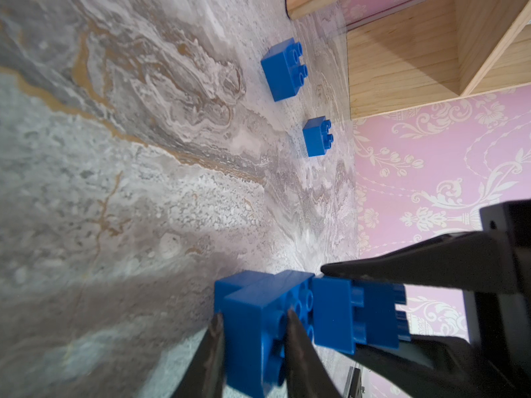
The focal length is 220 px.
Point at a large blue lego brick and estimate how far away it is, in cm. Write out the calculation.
Pixel: (356, 315)
Opposite edges: (313, 316), (405, 312)
Size in the image = √((405 - 313)² + (316 - 312)²) = 92 px
Actual size ≈ 4.8 cm
Distance from the camera = focal length · actual size / size in the image = 220 · 4.8 / 92 = 11.5 cm
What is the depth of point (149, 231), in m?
0.087
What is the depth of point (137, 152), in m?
0.084
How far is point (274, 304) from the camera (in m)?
0.090
